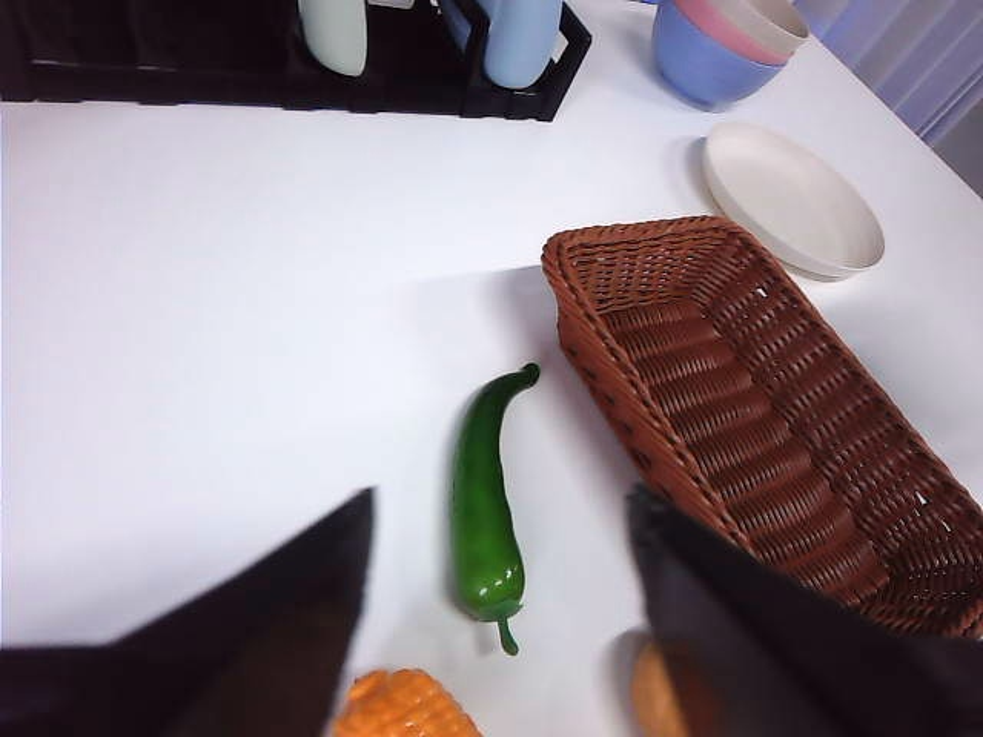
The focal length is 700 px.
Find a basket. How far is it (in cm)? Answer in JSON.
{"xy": [745, 413], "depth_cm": 45.4}
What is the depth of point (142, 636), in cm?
8.1
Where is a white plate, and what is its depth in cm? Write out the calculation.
Location: (773, 188)
Edges: (709, 133), (869, 266)
Apparent span = √((869 - 709)² + (266 - 133)²) = 208 px
Actual span ≈ 19.6 cm
Distance = focal length × actual span / apparent span = 700 × 19.6 / 208 = 66.0 cm
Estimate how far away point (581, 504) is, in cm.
38.6
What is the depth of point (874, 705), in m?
0.062
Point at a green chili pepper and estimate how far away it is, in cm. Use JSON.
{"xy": [489, 576], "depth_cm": 30.3}
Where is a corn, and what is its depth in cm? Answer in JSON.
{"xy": [390, 705], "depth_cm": 24.9}
